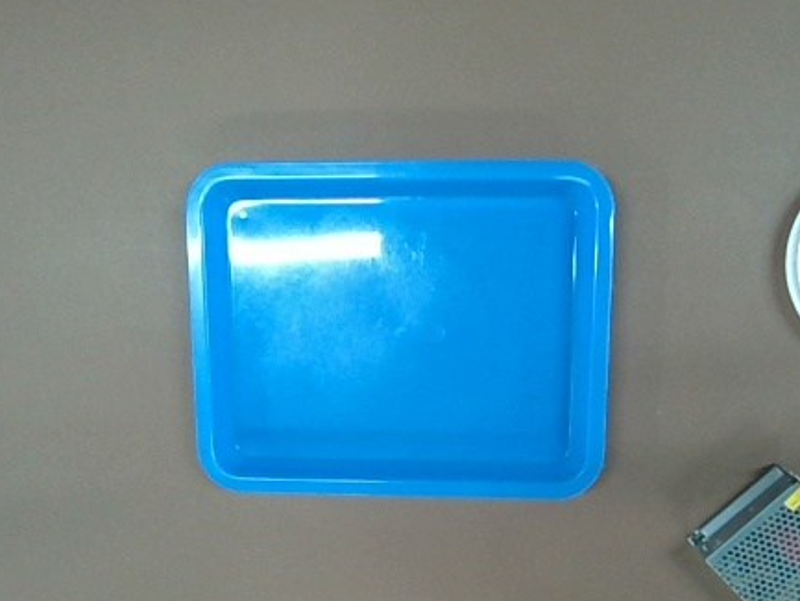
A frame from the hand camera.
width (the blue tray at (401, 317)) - 33 cm.
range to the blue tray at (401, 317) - 59 cm.
